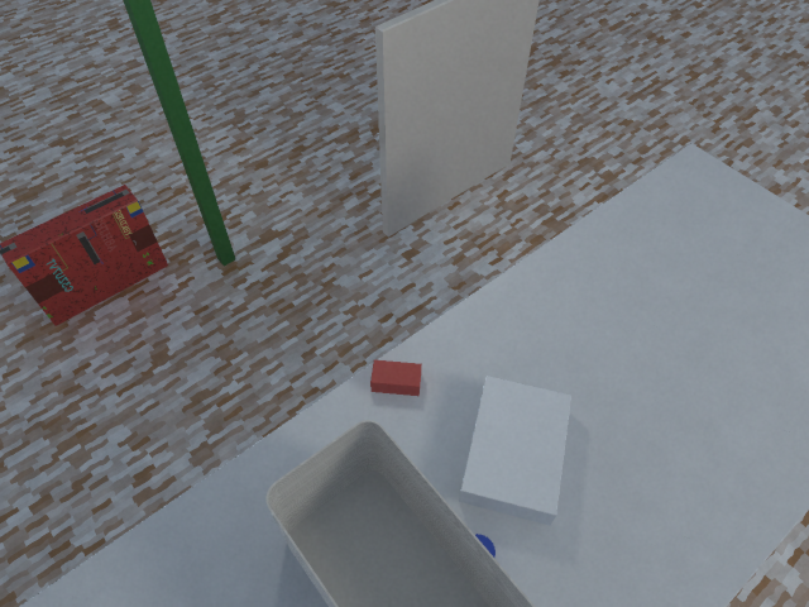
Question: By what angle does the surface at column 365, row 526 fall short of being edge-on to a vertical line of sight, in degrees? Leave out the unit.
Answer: 90

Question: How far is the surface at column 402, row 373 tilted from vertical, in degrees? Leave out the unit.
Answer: 90

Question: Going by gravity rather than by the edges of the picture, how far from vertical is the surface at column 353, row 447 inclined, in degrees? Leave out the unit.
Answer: 0

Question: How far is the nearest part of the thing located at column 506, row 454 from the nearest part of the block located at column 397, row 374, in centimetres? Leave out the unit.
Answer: 9.2

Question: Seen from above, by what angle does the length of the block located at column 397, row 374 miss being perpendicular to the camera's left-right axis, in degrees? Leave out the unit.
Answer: 85

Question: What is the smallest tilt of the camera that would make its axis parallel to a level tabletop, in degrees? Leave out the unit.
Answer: 54

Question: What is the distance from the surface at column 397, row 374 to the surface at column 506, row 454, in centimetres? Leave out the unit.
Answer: 20.1

